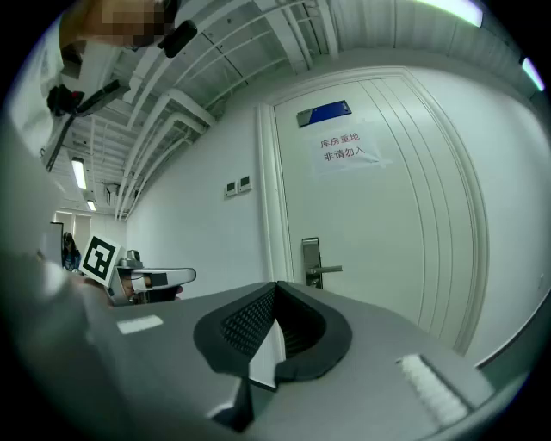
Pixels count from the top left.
* **point x=168, y=194 depth value (meters):** 1.222
* **camera-to-point x=171, y=263 distance (meters):** 1.063
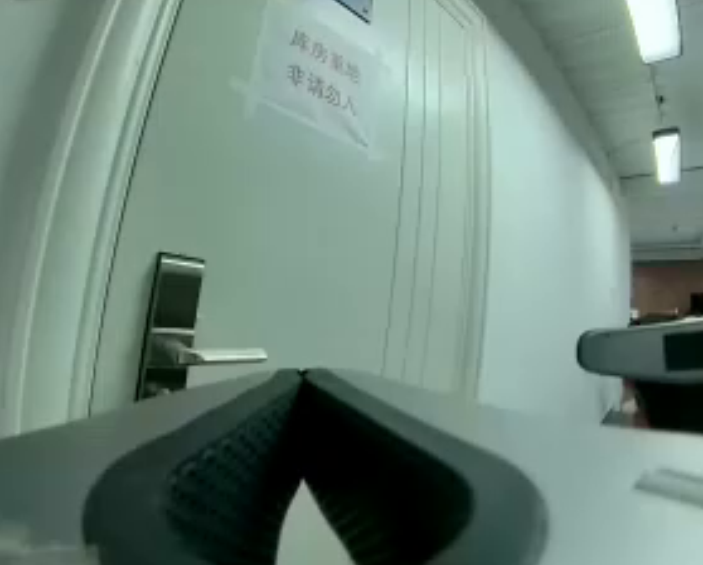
* **the lock plate at x=175, y=321 depth value (meters):** 0.496
* **camera-to-point x=537, y=296 distance (meters):** 1.438
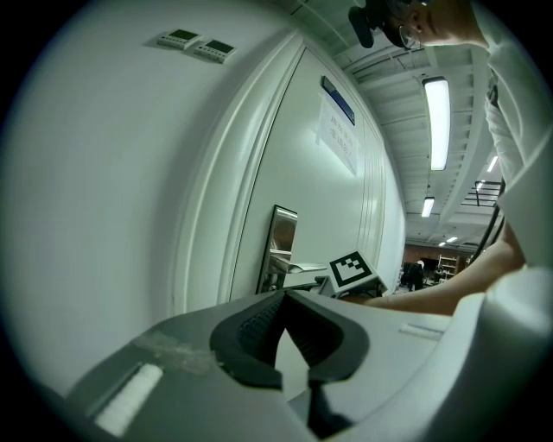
* **the plate at x=282, y=238 depth value (meters):** 0.297
* **camera-to-point x=264, y=152 distance (meters):** 0.266
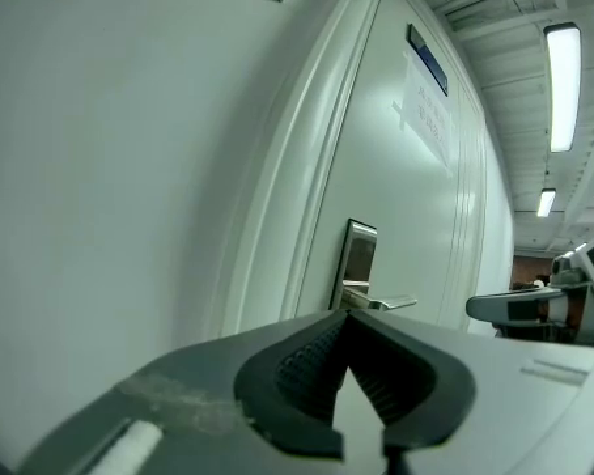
* **the lock plate at x=359, y=259 depth value (meters):** 0.322
* **camera-to-point x=483, y=164 distance (meters):** 0.682
